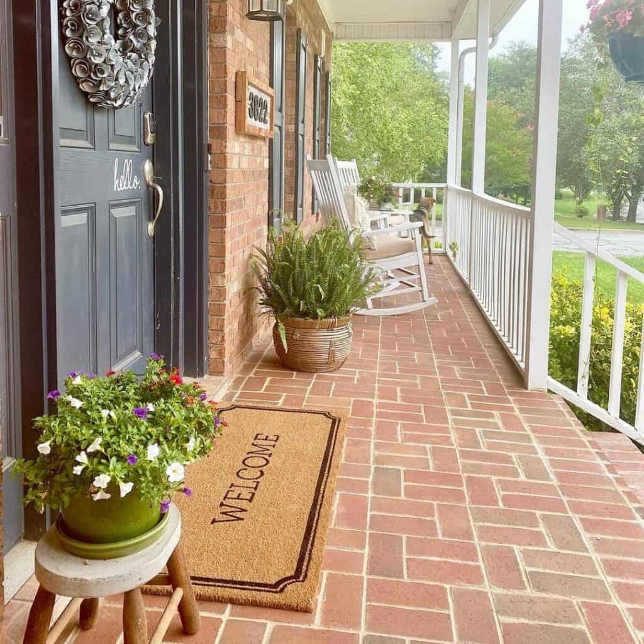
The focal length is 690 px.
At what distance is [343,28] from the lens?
832 cm

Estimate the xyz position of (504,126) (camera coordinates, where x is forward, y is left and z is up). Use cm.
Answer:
(1334, -351, 376)

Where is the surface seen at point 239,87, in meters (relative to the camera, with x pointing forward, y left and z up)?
(3.21, 0.38, 1.08)

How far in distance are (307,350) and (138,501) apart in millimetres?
2299

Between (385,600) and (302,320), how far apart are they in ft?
6.37

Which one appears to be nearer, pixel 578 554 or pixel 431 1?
pixel 578 554

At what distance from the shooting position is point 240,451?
2.57 m

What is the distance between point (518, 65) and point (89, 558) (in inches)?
540

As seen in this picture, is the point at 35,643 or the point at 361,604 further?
the point at 361,604

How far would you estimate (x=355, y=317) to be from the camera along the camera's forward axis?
5.06 meters

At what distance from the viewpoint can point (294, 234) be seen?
12.4ft

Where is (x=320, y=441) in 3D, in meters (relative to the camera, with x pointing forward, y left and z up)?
(2.70, 0.01, -0.47)

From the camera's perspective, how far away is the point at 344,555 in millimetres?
1923

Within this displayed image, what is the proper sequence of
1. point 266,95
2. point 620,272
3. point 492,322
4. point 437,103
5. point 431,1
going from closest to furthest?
point 620,272 < point 266,95 < point 492,322 < point 431,1 < point 437,103

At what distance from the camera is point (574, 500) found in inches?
89.9

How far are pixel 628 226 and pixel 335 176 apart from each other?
381 centimetres

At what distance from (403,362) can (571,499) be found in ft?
5.50

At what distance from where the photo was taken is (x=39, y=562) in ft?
4.21

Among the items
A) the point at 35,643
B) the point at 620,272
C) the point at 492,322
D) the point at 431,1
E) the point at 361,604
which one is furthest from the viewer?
the point at 431,1

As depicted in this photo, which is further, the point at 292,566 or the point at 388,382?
the point at 388,382

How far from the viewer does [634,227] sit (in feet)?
23.9

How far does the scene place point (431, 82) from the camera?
1869 centimetres

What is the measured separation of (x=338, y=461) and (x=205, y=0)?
6.52 ft
